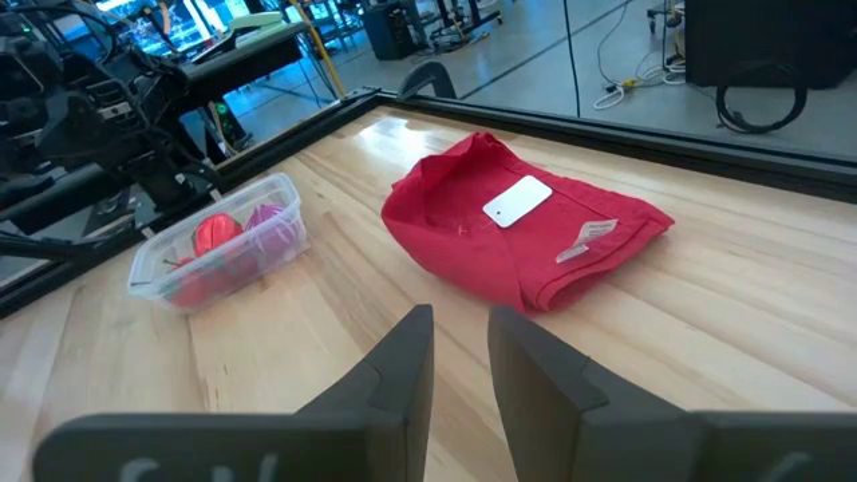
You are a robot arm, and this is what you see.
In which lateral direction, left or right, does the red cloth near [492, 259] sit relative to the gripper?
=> right
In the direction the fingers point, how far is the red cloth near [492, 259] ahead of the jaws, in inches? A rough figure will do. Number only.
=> 7
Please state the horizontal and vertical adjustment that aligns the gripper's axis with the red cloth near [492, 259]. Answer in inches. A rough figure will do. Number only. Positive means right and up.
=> 1, -2
